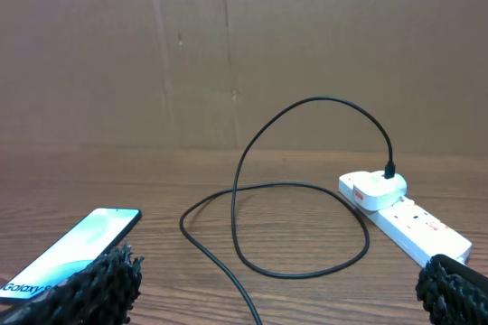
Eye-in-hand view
sideways alignment to the phone at pixel (97,234) (cm) = left 24.9
the phone at pixel (97,234) forward offset from the fingertips along the gripper's pointing direction (cm) = 23.3
